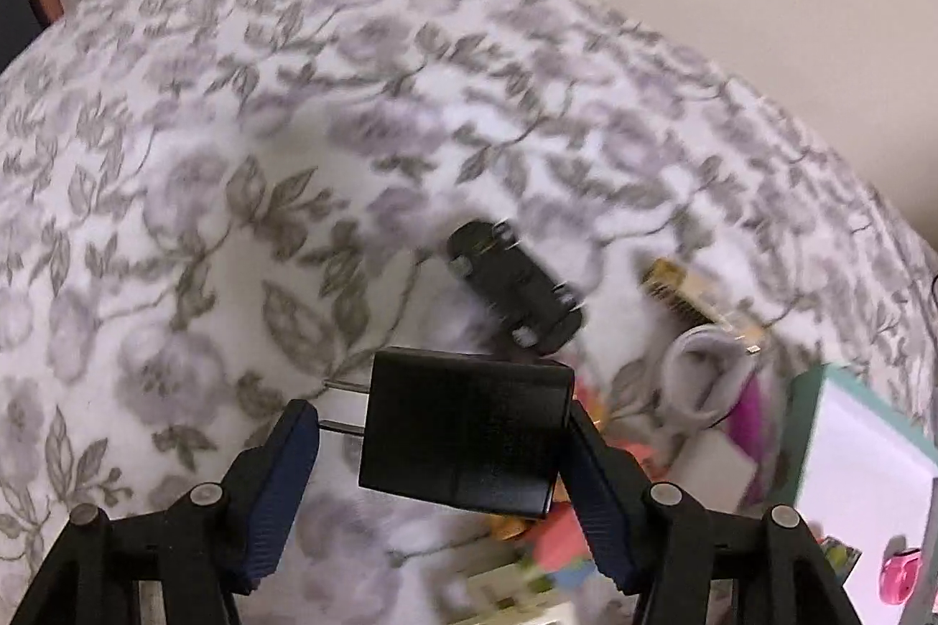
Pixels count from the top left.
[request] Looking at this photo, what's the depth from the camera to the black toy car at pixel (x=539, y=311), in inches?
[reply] That's 7.7 in.
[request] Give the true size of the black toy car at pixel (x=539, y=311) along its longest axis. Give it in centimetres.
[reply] 7.5 cm or so.
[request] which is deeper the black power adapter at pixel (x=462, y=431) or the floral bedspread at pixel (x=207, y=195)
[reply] The floral bedspread is deeper.
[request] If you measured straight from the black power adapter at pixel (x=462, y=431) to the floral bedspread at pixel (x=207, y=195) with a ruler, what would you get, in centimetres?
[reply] That's roughly 22.1 cm.
